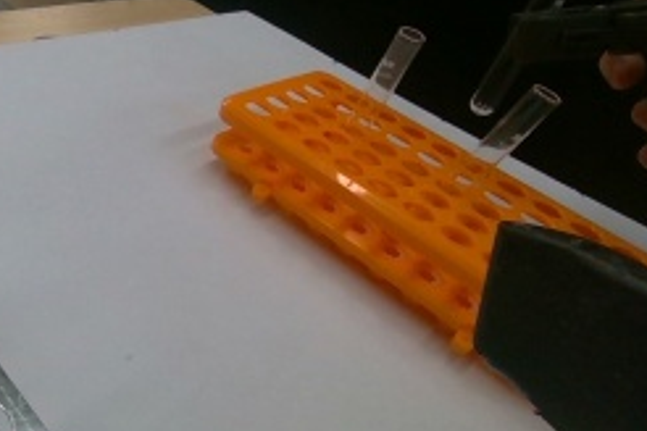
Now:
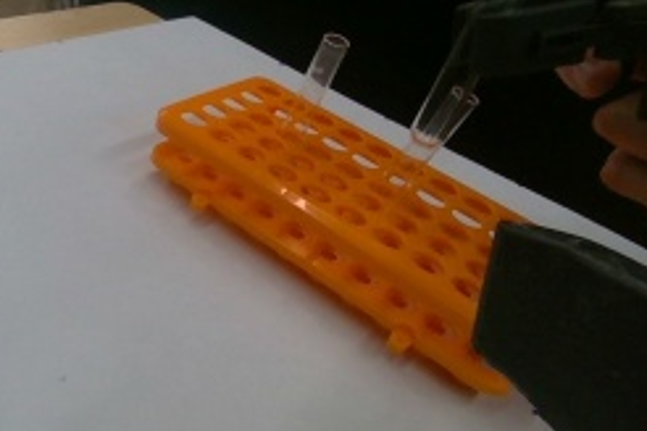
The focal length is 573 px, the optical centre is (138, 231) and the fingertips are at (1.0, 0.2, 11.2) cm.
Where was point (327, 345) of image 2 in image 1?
[387, 342]
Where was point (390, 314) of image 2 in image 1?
[455, 313]
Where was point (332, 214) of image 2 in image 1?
[399, 209]
